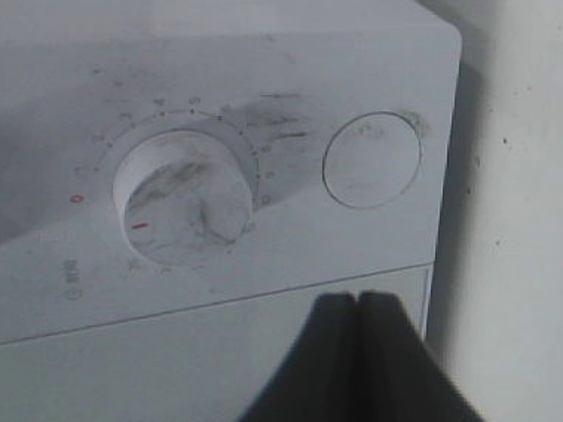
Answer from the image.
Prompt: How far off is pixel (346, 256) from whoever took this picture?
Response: Close to 26.0 cm.

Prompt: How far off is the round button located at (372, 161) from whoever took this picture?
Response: Close to 24.3 cm.

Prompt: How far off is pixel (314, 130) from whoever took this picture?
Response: Close to 23.0 cm.

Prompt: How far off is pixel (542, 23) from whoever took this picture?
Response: Close to 21.8 cm.

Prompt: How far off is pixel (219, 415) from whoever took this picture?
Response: Close to 27.9 cm.

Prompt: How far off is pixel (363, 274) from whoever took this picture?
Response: Close to 26.6 cm.

